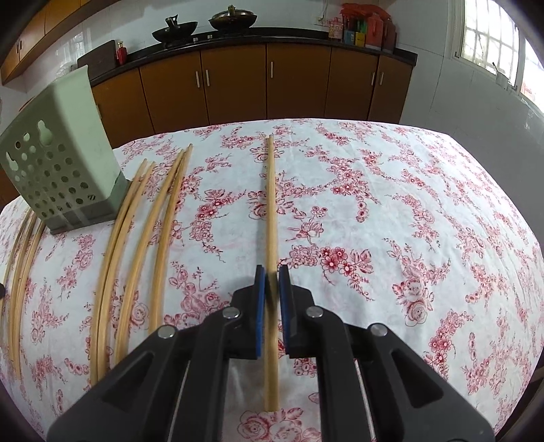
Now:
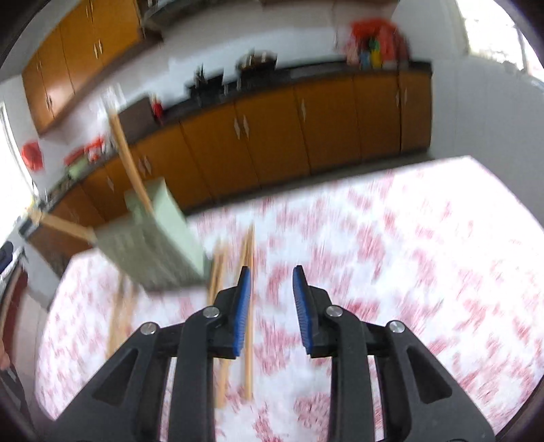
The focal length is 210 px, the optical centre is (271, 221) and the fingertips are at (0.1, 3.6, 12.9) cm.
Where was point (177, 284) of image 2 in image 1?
[83, 221]
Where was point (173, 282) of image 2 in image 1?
[80, 219]
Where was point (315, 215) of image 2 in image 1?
[274, 141]
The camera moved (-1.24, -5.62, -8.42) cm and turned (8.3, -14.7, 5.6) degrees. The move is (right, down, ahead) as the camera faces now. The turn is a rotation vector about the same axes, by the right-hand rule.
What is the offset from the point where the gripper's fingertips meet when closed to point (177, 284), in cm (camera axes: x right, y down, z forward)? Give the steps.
Match in image 1: (83, 221)
Lens distortion: too large to triangulate
Depth ≈ 26.4 cm
Right of the camera ≈ -13.2 cm
Down from the camera ≈ 8.8 cm
Offset = (right, down, depth) - fingertips = (-13.2, 8.8, 26.4) - (0.1, 3.6, 12.9) = (-13.3, 5.2, 13.5) cm
Would the fingertips close on that exact spot? no
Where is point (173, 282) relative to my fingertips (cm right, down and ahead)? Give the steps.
Match in image 1: (80, 219)
Lens distortion: too large to triangulate
Depth ≈ 26.1 cm
Right of the camera ≈ -13.6 cm
Down from the camera ≈ 8.5 cm
Offset = (right, down, depth) - fingertips = (-13.6, 8.5, 26.1) - (0.1, 3.6, 12.9) = (-13.7, 4.9, 13.2) cm
Would the fingertips close on that exact spot? no
